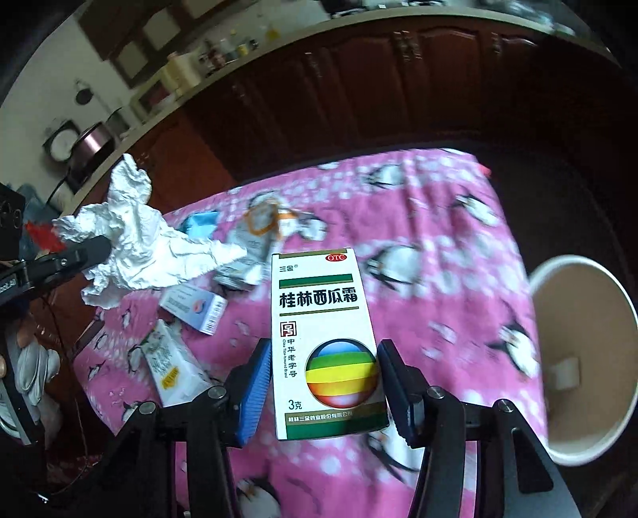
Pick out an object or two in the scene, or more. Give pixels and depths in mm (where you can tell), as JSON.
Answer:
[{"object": "small white carton", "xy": [172, 366], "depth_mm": 202}, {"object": "round paper bucket", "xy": [582, 442]}]

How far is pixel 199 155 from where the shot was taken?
3.809 ft

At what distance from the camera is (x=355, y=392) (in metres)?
0.10

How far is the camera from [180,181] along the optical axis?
1.07 metres

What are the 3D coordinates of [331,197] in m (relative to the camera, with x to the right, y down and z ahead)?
(0.013, -0.109, 0.302)

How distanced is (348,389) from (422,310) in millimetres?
111

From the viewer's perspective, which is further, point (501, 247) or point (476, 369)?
point (501, 247)

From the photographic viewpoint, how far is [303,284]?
0.13 m

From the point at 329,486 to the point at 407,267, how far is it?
0.18 meters

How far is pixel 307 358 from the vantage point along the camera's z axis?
0.11m

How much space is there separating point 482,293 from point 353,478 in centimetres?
16.8

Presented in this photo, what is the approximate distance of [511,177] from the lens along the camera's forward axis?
2.724 feet

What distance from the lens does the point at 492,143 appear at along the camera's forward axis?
912 millimetres

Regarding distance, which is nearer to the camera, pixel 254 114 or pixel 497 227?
pixel 497 227

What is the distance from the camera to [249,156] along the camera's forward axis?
128.3 cm

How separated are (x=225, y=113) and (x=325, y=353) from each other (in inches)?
55.91

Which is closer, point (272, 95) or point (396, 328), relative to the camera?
point (396, 328)

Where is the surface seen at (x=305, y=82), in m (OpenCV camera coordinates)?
(-0.074, -0.940, 0.867)
